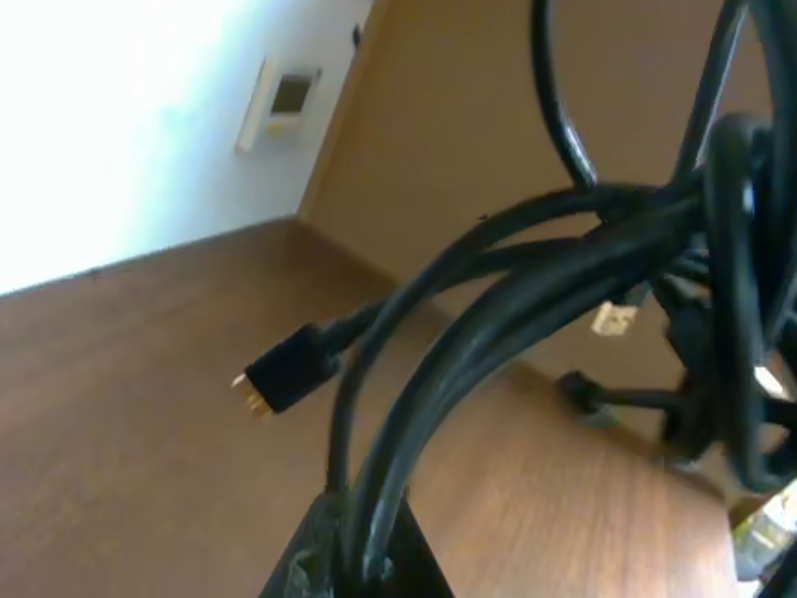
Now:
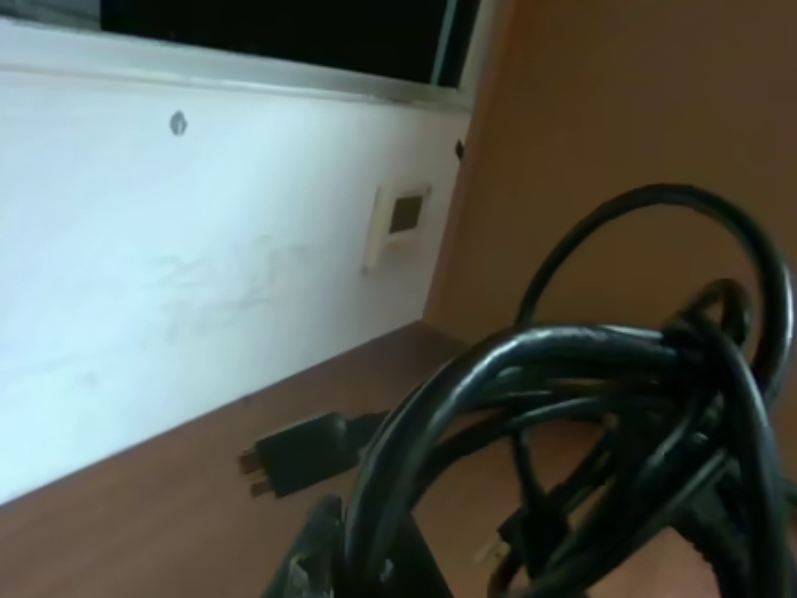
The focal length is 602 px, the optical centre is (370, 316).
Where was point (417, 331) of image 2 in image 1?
[290, 227]
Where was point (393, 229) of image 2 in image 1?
[275, 110]
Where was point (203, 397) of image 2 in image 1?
[40, 265]
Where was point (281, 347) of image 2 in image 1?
[137, 221]
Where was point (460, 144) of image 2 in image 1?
[357, 30]
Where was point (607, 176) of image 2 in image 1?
[500, 90]
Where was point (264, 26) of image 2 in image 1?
out of view
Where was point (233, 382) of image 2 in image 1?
[77, 253]
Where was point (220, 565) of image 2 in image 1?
[44, 444]
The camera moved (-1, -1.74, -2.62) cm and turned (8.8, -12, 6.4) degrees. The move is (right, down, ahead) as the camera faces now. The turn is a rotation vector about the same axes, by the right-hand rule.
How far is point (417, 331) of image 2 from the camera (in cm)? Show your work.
Match in image 1: (290, 227)
Lens distortion: small
Without the rotation = (290, 227) rotated by (-8.8, 12, -6.4) degrees = (413, 323)
Disparity in y = 323 - 331 = -8 px, too small to triangulate
Depth by eye: about 105.9 cm
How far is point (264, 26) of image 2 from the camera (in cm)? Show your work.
Match in image 1: out of view, so can't triangulate
Depth by eye: about 73.4 cm
